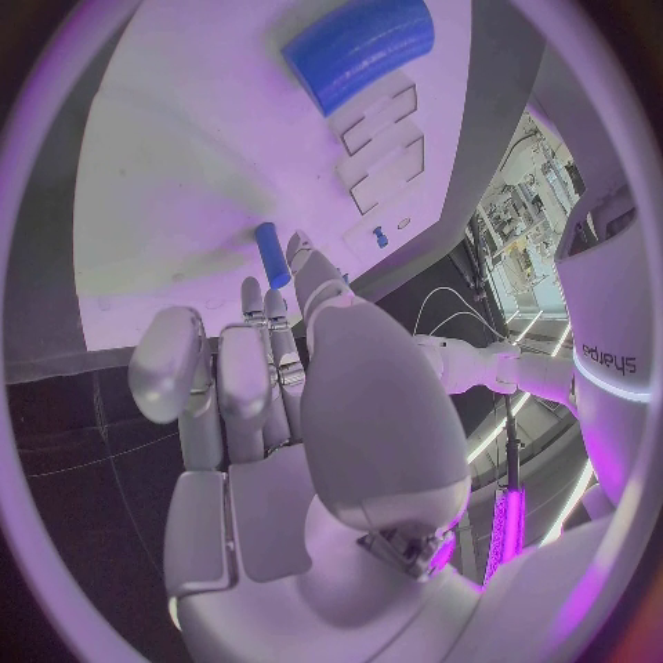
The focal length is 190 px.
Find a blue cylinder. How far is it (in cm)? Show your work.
Pixel: (272, 256)
Endpoints: (262, 223), (282, 286)
Size in the image = sqrt((282 - 262)^2 + (286 - 223)^2) = 66 px
Real size ≈ 4.5 cm
Distance = focal length * real size / size in the image = 190 * 4.5 / 66 = 13.0 cm
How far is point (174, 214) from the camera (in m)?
0.088
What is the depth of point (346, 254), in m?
0.252
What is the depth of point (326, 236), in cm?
19.7
